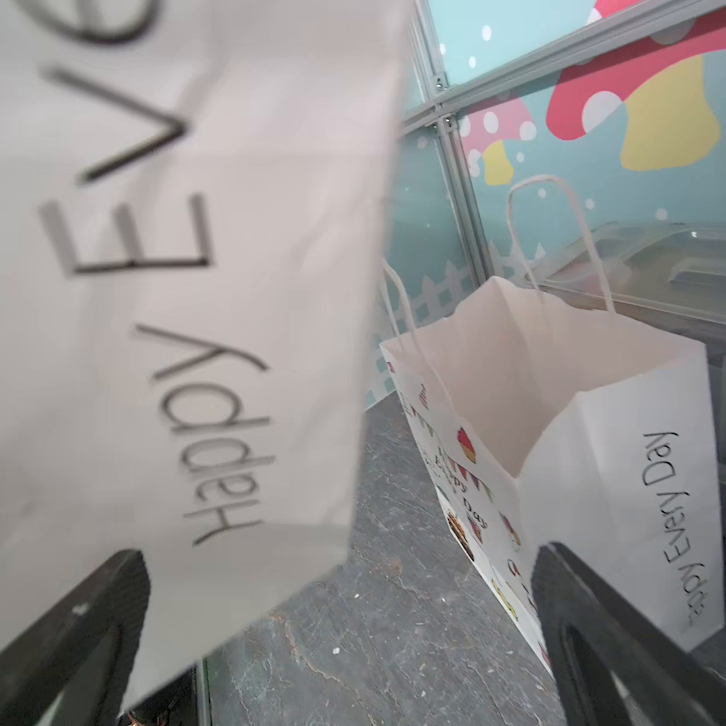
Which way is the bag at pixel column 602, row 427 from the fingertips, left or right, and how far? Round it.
Roughly 16 centimeters right for the bag at pixel column 602, row 427.
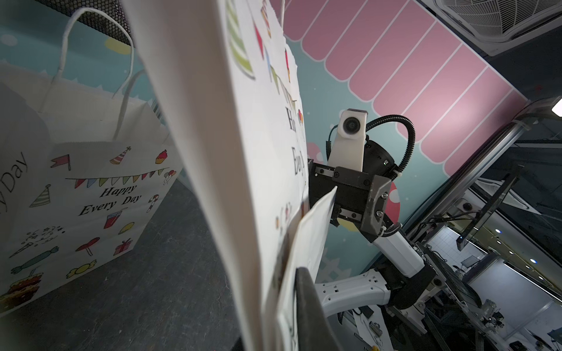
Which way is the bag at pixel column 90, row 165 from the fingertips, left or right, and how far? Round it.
Roughly 23 centimeters left for the bag at pixel column 90, row 165.
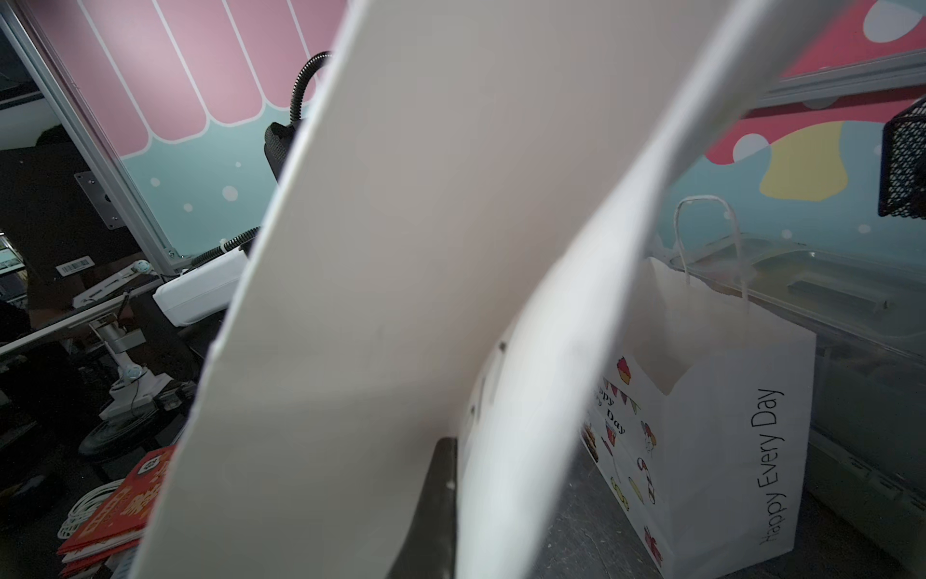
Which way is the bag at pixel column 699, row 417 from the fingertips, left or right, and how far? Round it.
Roughly 21 centimeters right for the bag at pixel column 699, row 417.
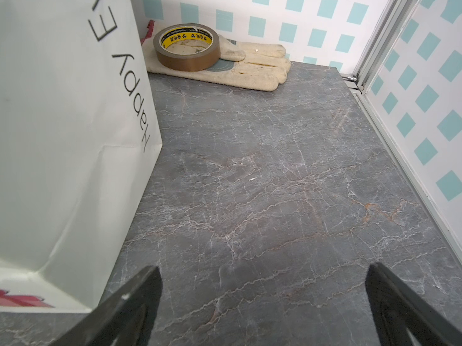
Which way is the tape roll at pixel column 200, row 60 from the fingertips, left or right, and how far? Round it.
Roughly 10 centimeters left for the tape roll at pixel column 200, row 60.
